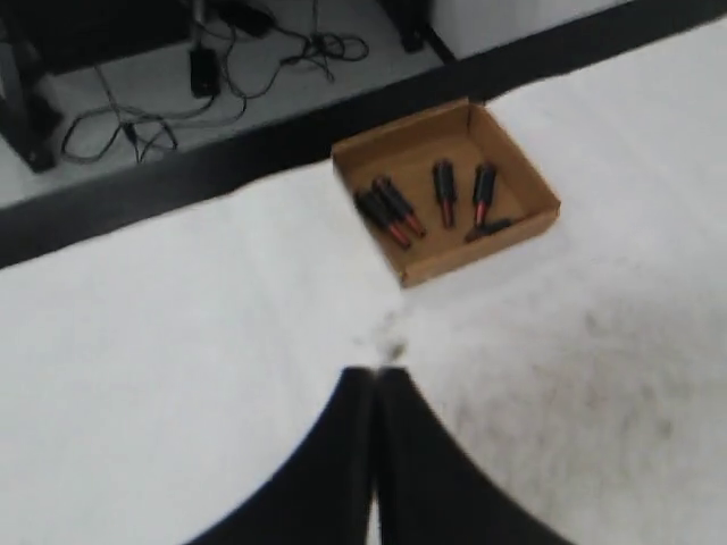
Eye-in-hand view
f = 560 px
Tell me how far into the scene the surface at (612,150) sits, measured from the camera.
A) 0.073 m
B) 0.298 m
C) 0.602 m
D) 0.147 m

C)

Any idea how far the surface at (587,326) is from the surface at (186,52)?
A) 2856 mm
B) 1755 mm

B)

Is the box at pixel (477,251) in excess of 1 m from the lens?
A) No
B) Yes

A)

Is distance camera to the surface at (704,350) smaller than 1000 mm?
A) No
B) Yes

B)

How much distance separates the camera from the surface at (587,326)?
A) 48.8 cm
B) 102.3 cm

A)

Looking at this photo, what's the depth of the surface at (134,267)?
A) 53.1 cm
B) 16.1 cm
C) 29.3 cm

A)

